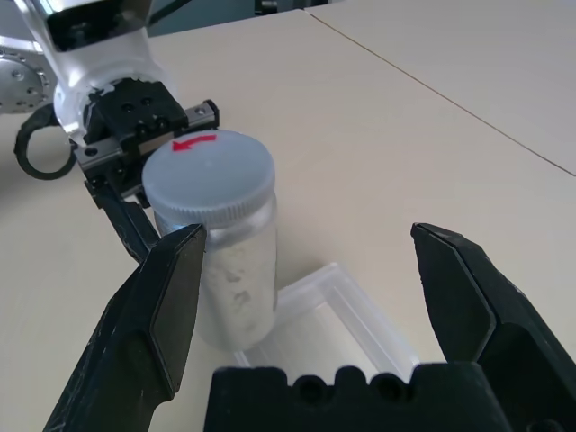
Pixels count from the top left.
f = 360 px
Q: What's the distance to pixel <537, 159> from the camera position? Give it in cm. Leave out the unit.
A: 44.2
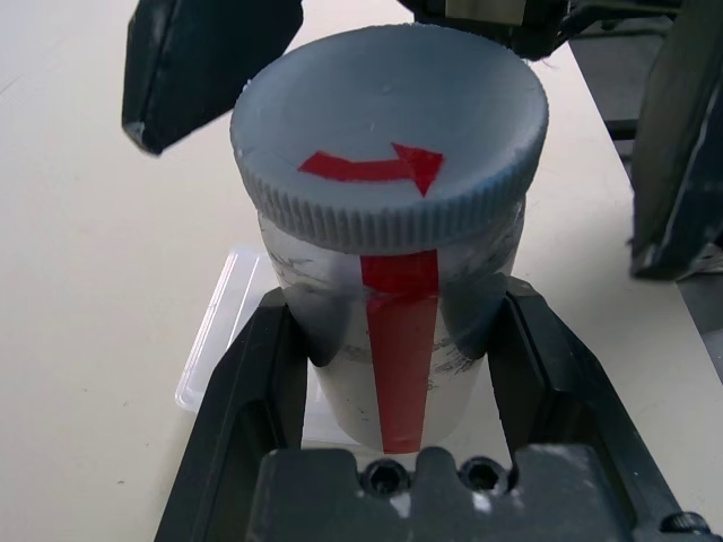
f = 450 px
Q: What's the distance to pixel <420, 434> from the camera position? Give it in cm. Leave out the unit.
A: 12.2
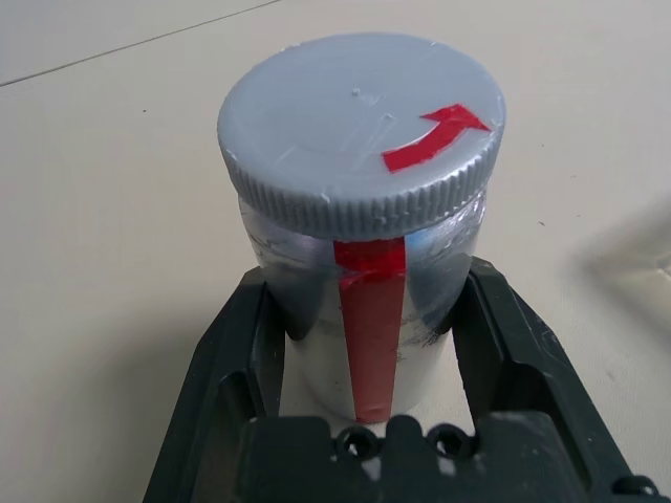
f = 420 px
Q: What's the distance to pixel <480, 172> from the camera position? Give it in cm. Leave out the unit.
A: 6.1
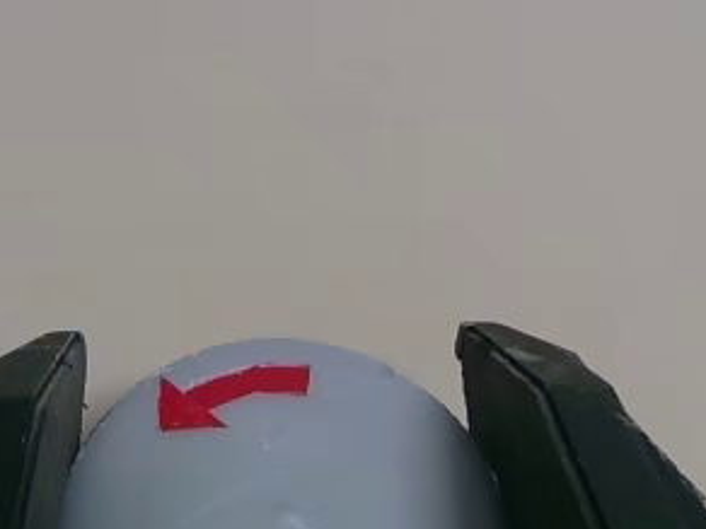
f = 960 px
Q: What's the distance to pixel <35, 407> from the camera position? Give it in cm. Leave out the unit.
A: 9.7
